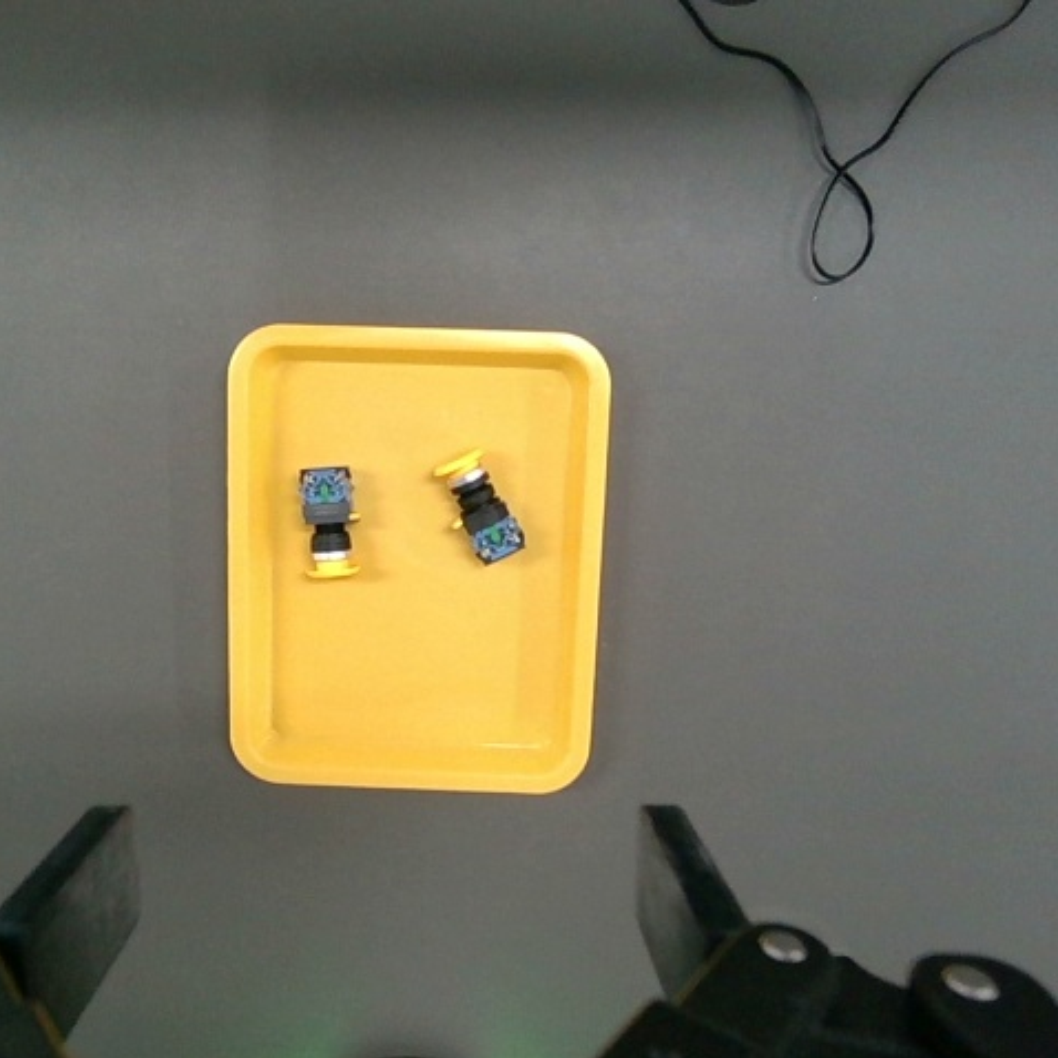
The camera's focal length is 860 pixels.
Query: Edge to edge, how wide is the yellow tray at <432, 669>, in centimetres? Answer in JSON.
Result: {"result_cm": 26}
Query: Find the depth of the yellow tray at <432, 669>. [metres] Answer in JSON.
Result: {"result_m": 0.65}
